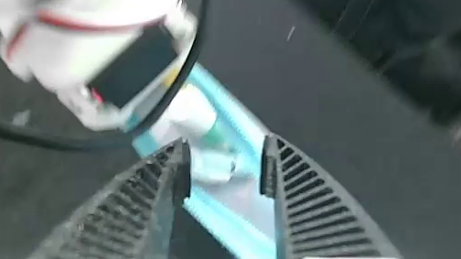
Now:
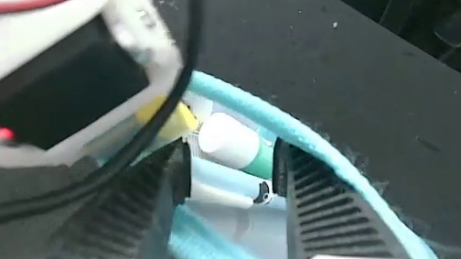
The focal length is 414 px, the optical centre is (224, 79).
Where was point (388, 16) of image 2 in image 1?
[344, 20]
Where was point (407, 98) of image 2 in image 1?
[345, 109]
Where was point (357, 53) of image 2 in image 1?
[306, 63]
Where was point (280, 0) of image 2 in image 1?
[243, 4]
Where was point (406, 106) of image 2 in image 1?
[343, 117]
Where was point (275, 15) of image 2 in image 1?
[237, 19]
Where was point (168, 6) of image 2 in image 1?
hidden
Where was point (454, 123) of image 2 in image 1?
[381, 135]
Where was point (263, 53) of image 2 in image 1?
[221, 56]
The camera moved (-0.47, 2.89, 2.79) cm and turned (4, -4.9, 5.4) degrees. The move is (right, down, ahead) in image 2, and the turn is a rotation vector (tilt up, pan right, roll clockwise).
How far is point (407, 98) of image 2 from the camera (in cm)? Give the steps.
In image 1: (345, 109)
Lens distortion: small
Corrected for the turn = (345, 109) rotated by (-4, 4.9, -5.4) degrees = (389, 126)
Disparity in y = 126 - 98 = 28 px
Pixels from centre = 126 - 79 = 47 px
Depth = (focal length * move down - pixels from centre * move ahead) / disparity = (414 * 2.89 - 47 * 2.79) / 28 = (1196.46 - 131.13) / 28 = 1065.33 / 28 = 38.0 cm
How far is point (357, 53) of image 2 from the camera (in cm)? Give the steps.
In image 1: (306, 63)
Lens distortion: small
Corrected for the turn = (306, 63) rotated by (-4, 4.9, -5.4) degrees = (343, 82)
Disparity in y = 82 - 53 = 29 px
Pixels from centre = 82 - 79 = 3 px
Depth = (focal length * move down - pixels from centre * move ahead) / disparity = (414 * 2.89 - 3 * 2.79) / 29 = (1196.46 - 8.37) / 29 = 1188.09 / 29 = 41.0 cm
